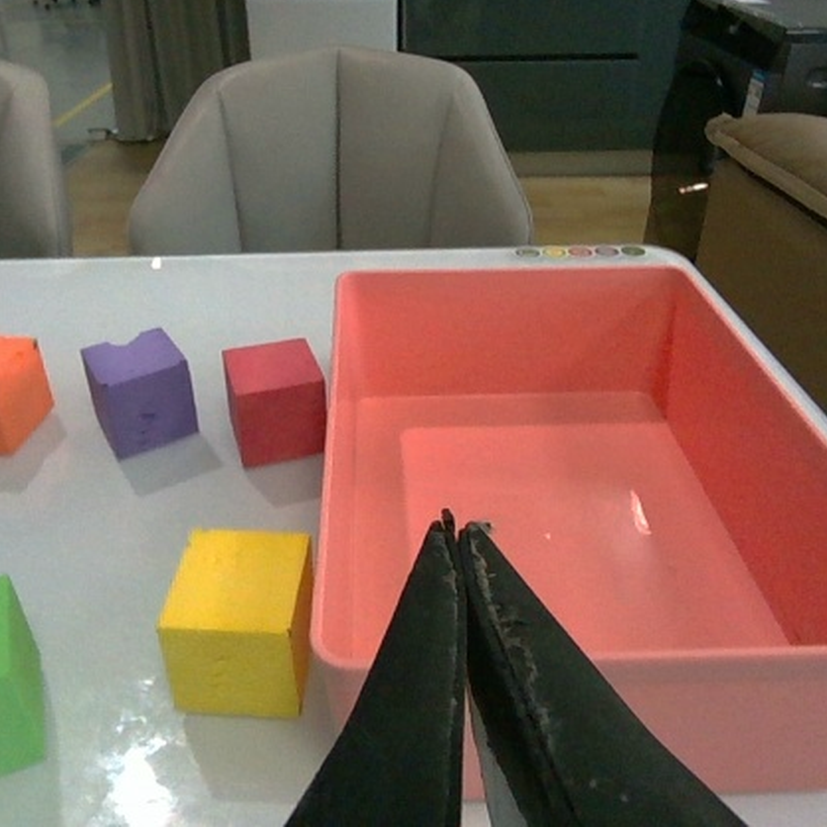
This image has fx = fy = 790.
(1) What's the grasp width for the purple cube at (137,380)?
Solution: Looks like 67 millimetres.
